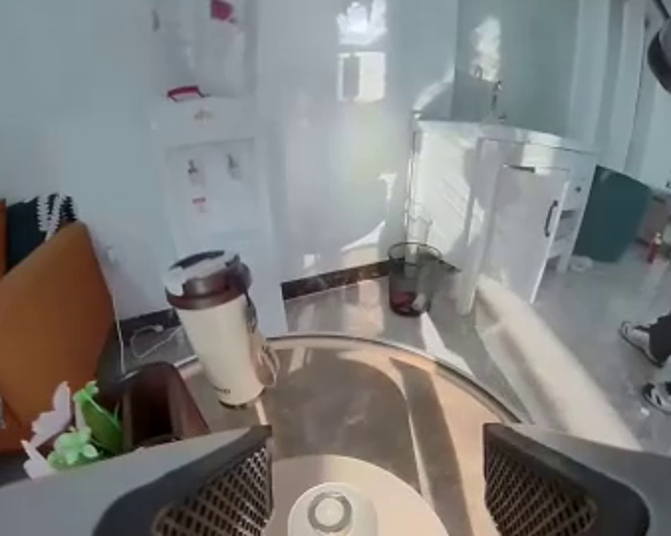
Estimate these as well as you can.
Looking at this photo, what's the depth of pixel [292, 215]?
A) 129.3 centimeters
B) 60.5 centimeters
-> A
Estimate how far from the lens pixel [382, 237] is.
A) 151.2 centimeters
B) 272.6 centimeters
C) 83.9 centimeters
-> A
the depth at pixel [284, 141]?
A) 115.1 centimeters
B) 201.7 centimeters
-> A
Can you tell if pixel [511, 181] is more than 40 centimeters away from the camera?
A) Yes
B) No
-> A
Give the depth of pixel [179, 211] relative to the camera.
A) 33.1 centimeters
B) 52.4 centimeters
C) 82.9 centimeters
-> C
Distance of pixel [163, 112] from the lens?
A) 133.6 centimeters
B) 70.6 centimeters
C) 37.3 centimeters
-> B
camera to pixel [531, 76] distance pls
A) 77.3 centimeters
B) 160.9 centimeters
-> B
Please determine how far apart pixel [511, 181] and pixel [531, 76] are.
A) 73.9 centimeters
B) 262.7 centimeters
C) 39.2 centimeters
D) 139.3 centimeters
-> D
